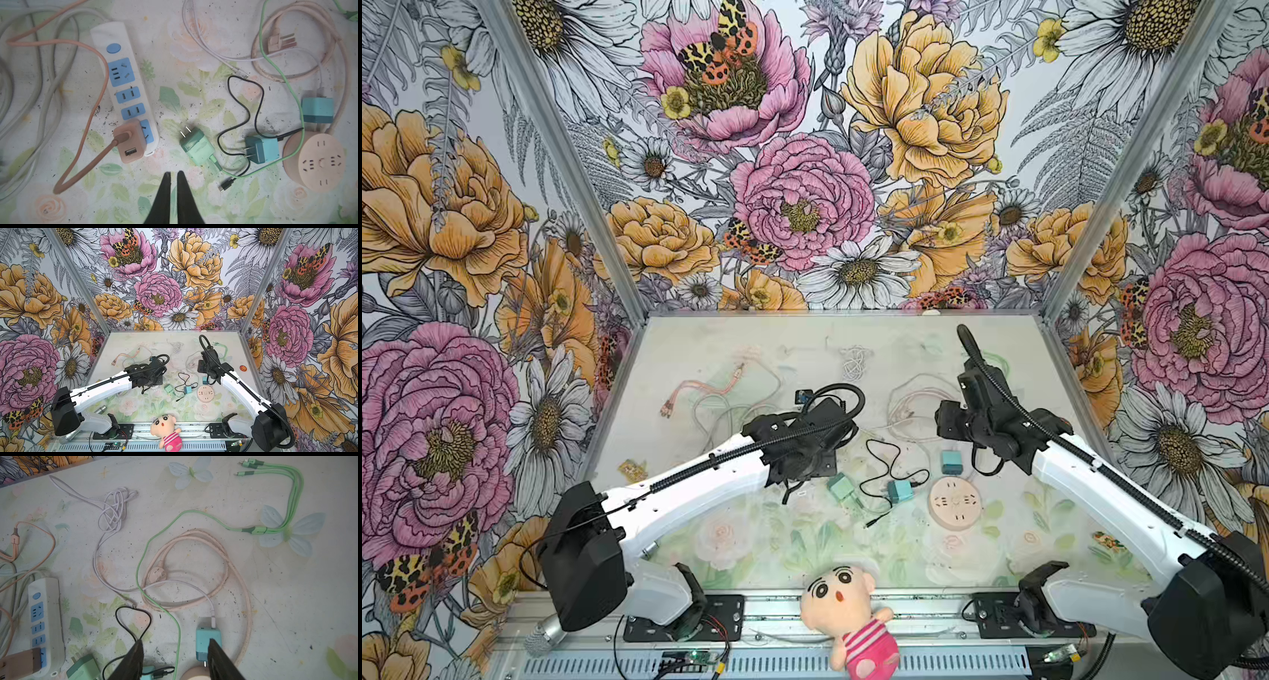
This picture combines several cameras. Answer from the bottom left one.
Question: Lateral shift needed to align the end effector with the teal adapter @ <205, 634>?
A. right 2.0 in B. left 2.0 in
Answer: A.

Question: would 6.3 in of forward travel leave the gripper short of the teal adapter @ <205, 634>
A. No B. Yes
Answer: A.

